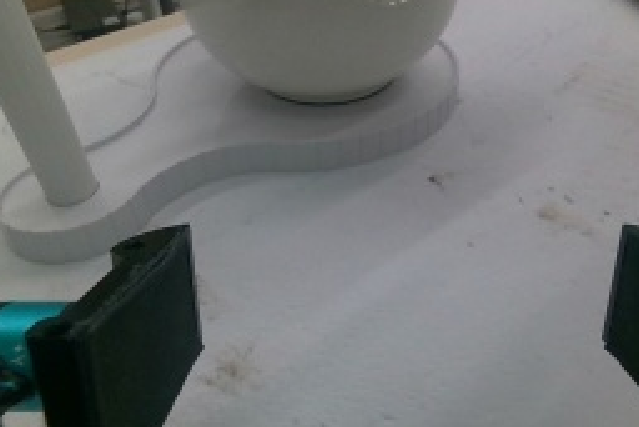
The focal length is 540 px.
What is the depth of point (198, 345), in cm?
11.0
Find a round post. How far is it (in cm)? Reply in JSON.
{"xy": [13, 73], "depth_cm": 17.7}
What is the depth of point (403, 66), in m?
0.251
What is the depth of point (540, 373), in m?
0.166
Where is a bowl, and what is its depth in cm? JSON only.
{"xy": [318, 18], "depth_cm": 21.3}
